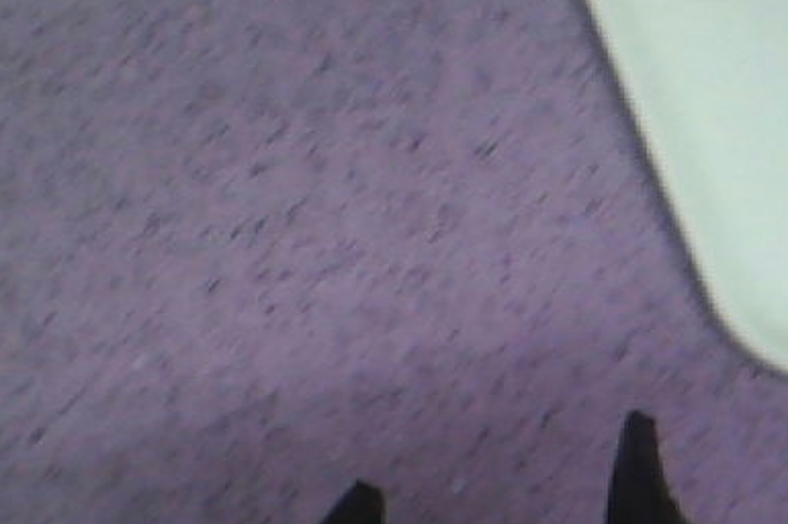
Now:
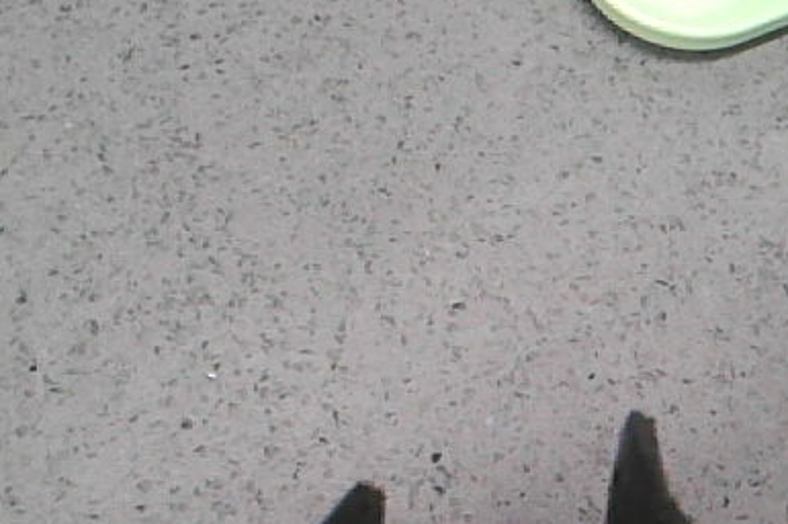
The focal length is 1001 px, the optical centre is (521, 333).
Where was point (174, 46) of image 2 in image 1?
[262, 281]
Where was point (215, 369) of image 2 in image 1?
out of view
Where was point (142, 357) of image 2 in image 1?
out of view
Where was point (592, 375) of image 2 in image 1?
out of view
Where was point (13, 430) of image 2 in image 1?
out of view
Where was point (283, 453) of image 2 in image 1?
out of view
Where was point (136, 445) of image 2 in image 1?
out of view
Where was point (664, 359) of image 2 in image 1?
out of view
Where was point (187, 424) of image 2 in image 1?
out of view
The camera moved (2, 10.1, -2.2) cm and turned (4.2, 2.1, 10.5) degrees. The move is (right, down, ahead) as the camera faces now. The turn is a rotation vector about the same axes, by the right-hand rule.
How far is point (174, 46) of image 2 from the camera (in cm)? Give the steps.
Same point in image 1: (262, 281)
Lens distortion: small
With the camera's turn undone = (262, 281) rotated by (-4.2, -2.1, -10.5) degrees = (224, 406)
Parallax in y = 406 − 46 = 360 px
Pixels from centre = 406 − 333 = 73 px
Depth = (focal length × move down − pixels from centre × move ahead) / parallax = (1001 × 10.1 − 73 × (-2.2)) / 360 = (10110.1 − (-160.6)) / 360 = 10270.7 / 360 = 28.5 cm
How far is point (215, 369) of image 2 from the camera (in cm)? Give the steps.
Same point in image 1: out of view, so can't triangulate
Depth ≈ 24.8 cm
